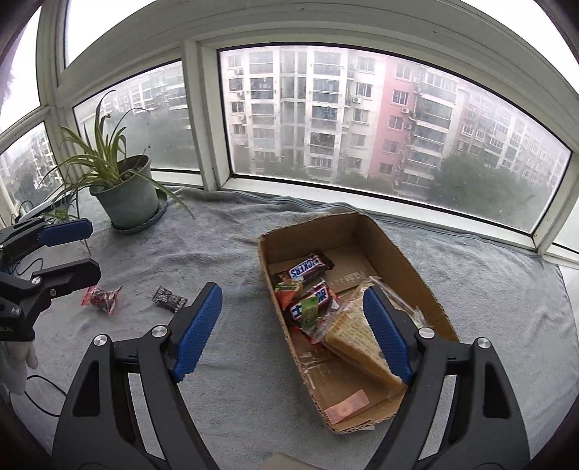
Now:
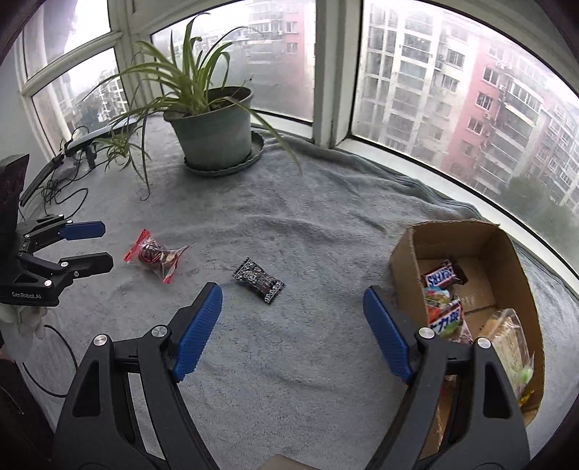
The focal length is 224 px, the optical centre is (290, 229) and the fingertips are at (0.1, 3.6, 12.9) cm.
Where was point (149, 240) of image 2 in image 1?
[96, 288]
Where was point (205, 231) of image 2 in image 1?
[131, 274]
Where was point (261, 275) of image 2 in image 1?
[170, 296]
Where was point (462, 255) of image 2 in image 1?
[333, 247]
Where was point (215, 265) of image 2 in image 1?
[142, 296]
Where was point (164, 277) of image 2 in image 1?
[109, 311]
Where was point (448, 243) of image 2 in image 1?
[310, 240]
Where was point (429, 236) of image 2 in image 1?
[284, 239]
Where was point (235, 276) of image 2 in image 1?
[154, 300]
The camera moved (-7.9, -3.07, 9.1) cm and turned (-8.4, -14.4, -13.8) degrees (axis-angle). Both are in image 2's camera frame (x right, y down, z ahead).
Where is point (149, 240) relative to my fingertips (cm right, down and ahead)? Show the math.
In image 1: (96, 288)
Lens distortion: too large to triangulate
Depth by eye: about 24.5 cm
Right of the camera: about -18.0 cm
Down from the camera: about 1.5 cm
From the fingertips = (right, down, depth) - fingertips = (-18.0, 1.5, 24.5) - (0.1, 3.6, 12.9) = (-18.1, -2.1, 11.6) cm
Would closing now pinch that exact spot? no
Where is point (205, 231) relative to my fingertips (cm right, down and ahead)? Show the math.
In image 1: (131, 274)
Lens distortion: too large to triangulate
Depth by eye: about 27.3 cm
Right of the camera: about -11.0 cm
Down from the camera: about 0.3 cm
From the fingertips = (right, down, depth) - fingertips = (-11.0, 0.3, 27.3) - (0.1, 3.6, 12.9) = (-11.1, -3.3, 14.4) cm
Would closing now pinch that exact spot? no
